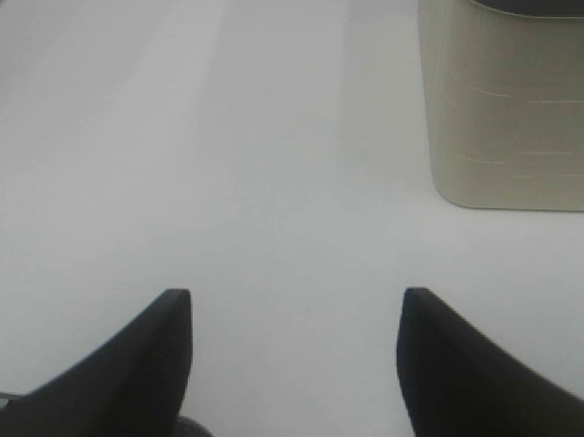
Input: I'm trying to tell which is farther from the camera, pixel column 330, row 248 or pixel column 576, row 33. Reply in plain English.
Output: That would be pixel column 330, row 248.
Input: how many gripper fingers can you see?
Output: two
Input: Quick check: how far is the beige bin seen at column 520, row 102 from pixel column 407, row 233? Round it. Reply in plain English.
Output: Somewhere around 14 centimetres.
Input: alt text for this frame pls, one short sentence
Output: Two dark, blurry gripper fingers over a pale surface with a beige container at the top right.
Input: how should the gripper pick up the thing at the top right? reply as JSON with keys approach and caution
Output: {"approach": "move over to it, then grip a wall or rim if the jaws open wide enough", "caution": "it's cut off by the frame, so get a full view before closing"}
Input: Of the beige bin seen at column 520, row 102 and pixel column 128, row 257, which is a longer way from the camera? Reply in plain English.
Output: Pixel column 128, row 257 is further.
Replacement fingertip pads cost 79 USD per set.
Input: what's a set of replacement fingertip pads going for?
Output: 79 USD
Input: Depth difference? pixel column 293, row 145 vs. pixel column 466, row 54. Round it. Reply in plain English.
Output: Something like 18 centimetres.
